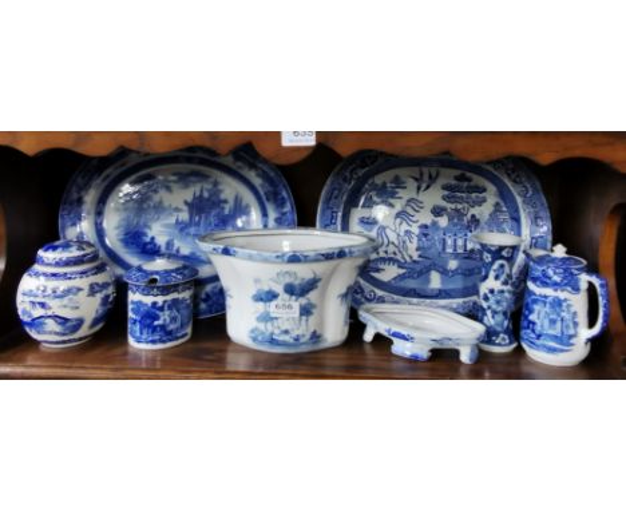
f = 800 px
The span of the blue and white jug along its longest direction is 164 millimeters.
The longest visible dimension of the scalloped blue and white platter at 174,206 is 371 millimeters.
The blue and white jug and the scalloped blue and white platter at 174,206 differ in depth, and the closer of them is the blue and white jug.
